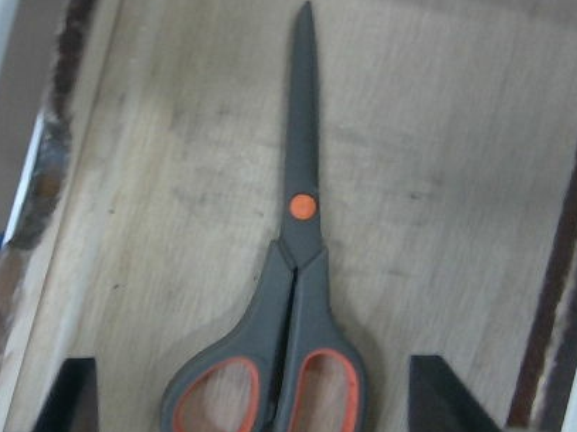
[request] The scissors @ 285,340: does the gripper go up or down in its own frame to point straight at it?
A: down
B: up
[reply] A: down
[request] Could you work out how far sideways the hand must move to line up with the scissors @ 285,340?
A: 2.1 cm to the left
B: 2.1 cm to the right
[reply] B: 2.1 cm to the right
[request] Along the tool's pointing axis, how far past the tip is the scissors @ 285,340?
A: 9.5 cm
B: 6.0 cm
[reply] A: 9.5 cm
